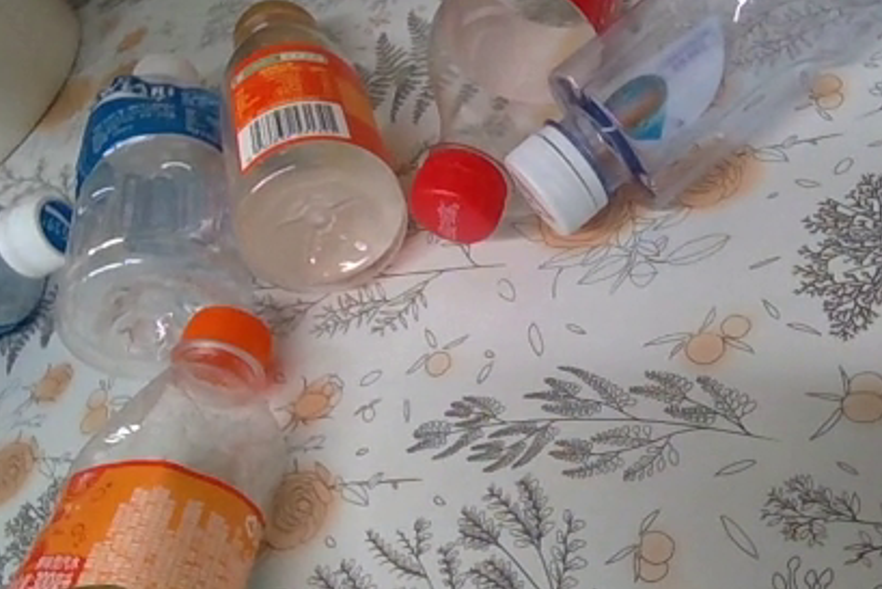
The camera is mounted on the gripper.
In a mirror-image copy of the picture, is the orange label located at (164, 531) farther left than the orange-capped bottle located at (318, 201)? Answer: no
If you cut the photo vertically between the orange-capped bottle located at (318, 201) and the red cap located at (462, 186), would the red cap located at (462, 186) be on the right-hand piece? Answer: yes
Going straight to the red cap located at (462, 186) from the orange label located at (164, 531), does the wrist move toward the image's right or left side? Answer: right
